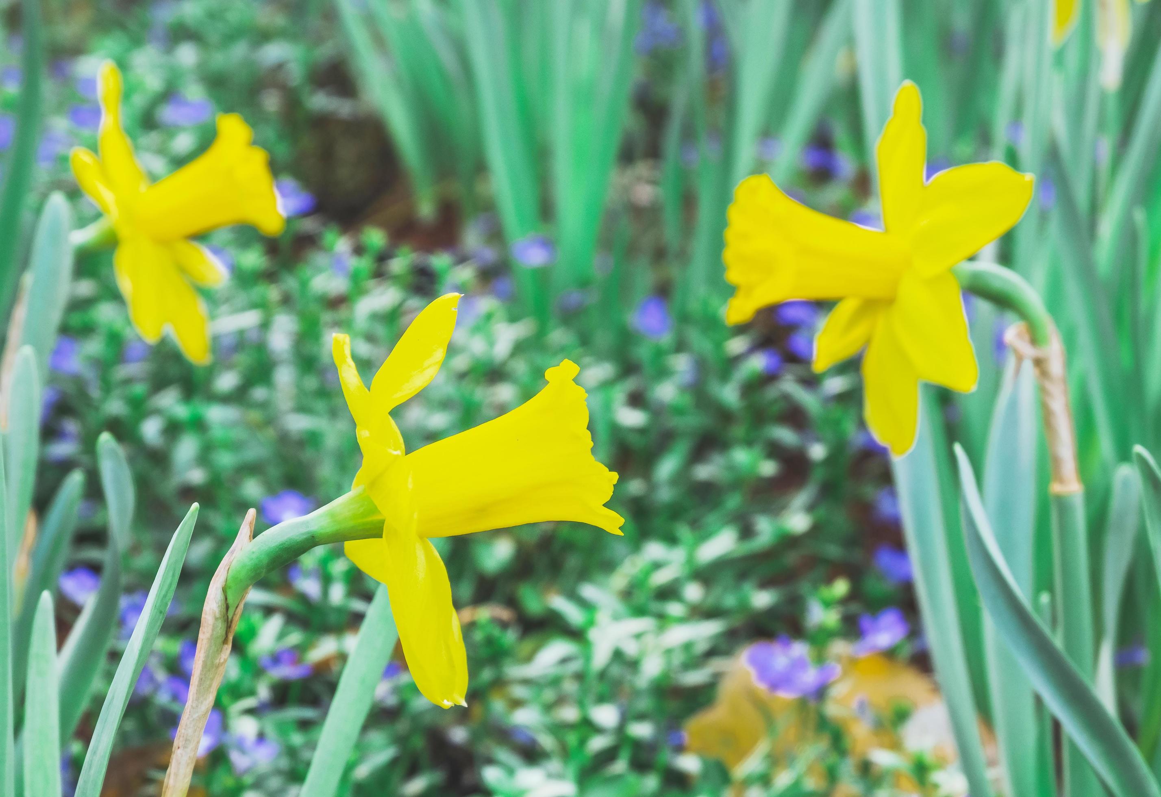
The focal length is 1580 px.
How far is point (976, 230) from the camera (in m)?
0.349
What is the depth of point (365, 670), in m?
0.334
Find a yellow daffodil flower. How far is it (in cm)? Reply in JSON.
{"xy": [462, 486], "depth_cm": 29.6}
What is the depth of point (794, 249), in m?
0.364
